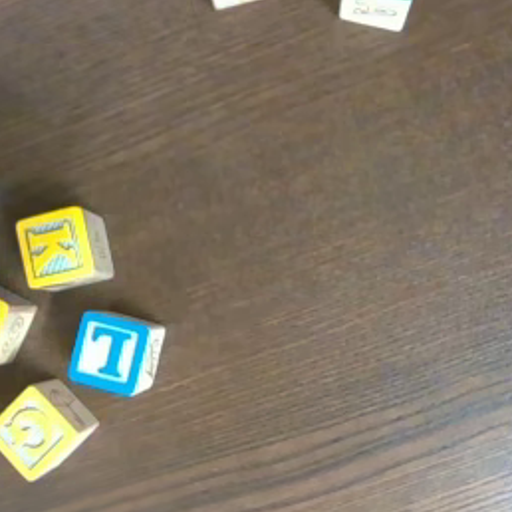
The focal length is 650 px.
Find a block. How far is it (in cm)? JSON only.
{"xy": [44, 423], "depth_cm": 27.2}
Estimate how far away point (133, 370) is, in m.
0.270
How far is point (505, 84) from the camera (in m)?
0.294
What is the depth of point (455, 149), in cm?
29.4
